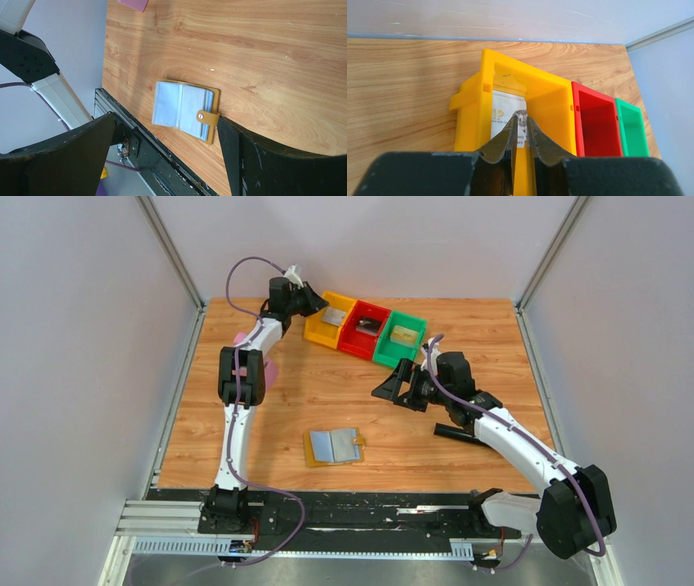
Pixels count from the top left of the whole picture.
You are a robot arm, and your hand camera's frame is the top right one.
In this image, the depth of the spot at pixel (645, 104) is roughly 0.681m.
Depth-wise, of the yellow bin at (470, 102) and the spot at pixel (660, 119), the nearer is the yellow bin at (470, 102).
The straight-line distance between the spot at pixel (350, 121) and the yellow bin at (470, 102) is 0.094m.
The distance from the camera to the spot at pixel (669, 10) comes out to 0.390m.
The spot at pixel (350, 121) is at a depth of 0.139m.
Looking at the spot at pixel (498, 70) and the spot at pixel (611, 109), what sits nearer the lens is the spot at pixel (498, 70).
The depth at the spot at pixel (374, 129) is 0.147m.
